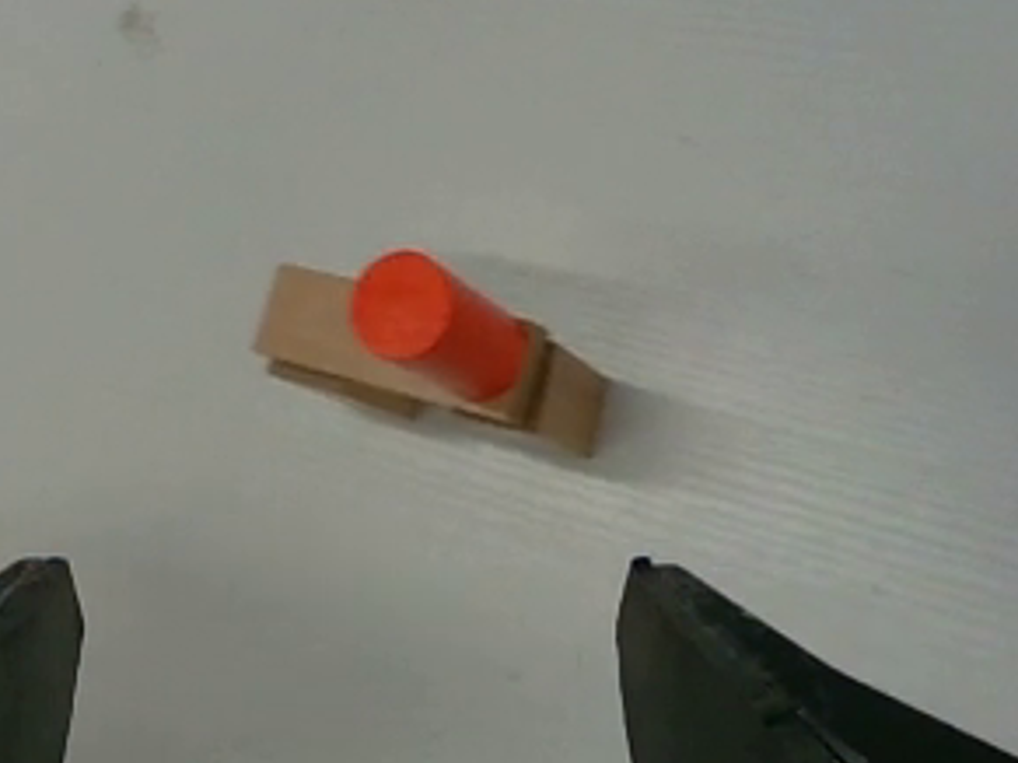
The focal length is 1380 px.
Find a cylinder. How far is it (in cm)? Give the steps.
Location: (418, 316)
Edge pixels: (416, 371), (460, 284)
Size in the image = sqrt((460 - 416)^2 + (371 - 284)^2) = 97 px
True size ≈ 2.1 cm
Depth = focal length * true size / size in the image = 1380 * 2.1 / 97 = 29.9 cm
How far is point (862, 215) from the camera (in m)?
0.364
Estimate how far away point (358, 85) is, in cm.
43.8
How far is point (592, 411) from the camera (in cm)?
37.8
